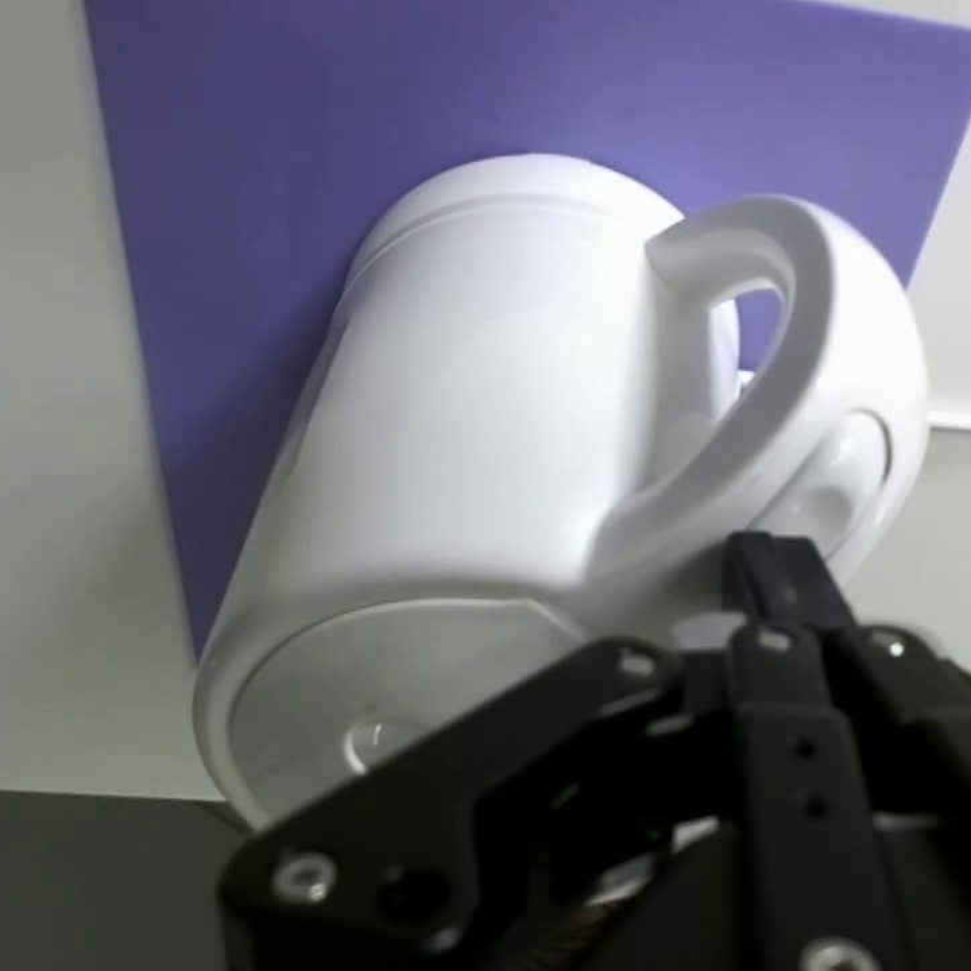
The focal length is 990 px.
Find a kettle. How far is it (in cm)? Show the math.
Location: (457, 406)
Endpoints: (243, 546), (893, 272)
Size in pixels = √((893 - 243)² + (546 - 272)²) = 705 px
Real size ≈ 14.5 cm
Depth = focal length · real size / size in pixels = 990 · 14.5 / 705 = 20.4 cm
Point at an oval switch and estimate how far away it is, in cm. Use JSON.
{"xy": [839, 487], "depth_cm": 17.5}
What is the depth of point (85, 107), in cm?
30.1
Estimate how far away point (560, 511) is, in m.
0.185
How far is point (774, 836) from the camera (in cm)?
8.4
